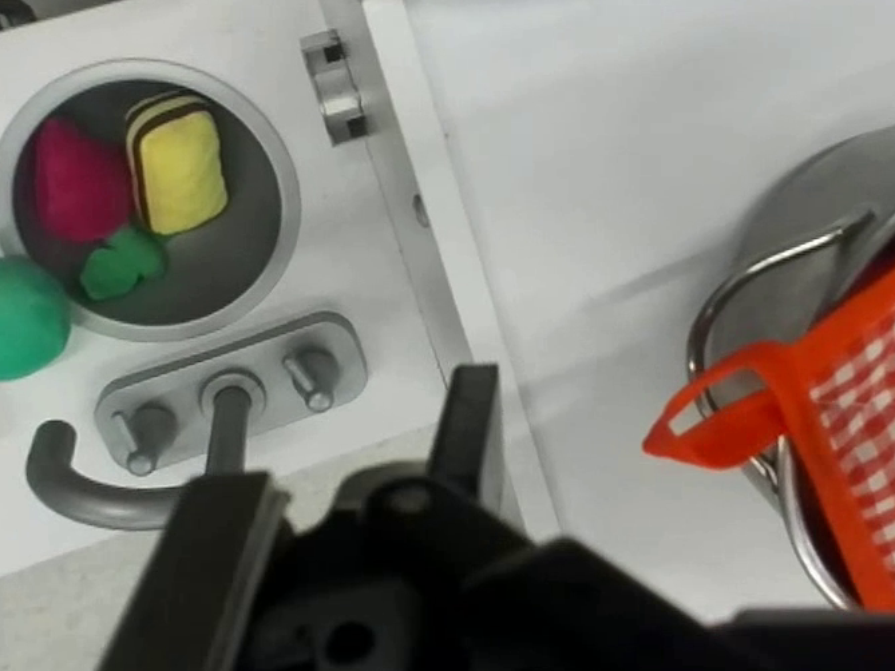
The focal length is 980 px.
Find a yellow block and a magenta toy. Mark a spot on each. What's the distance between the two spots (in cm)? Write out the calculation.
Yellow block: at (182, 167), depth ≈ 57.2 cm
Magenta toy: at (76, 189), depth ≈ 56.0 cm
Difference in the image plane ≈ 5.7 cm
Depth difference = 57.2 − 56.0 = 1.2 cm
Straight-line distance = √(difference in the image plane² + depth difference²) = √(5.7² + 1.2²) = 5.8 cm
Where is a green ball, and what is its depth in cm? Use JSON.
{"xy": [3, 318], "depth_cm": 51.8}
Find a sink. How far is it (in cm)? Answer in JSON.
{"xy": [244, 261], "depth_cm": 60.7}
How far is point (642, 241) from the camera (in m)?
0.236
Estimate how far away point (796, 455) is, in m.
0.196
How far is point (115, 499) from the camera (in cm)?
44.9
